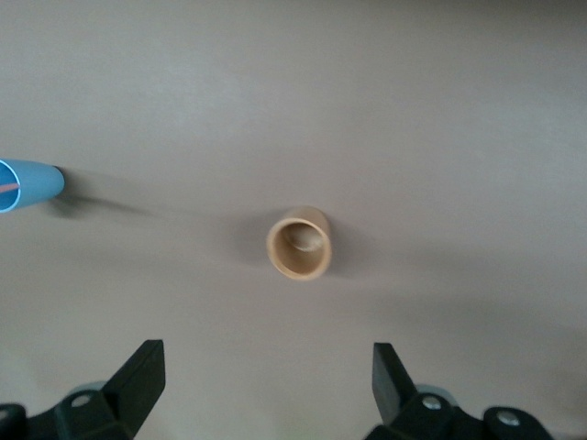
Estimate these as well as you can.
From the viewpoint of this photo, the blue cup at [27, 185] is 51.7 centimetres away.
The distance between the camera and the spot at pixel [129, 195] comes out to 59.8 centimetres.
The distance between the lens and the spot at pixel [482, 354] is 59.6 centimetres.
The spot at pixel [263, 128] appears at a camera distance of 55.6 centimetres.
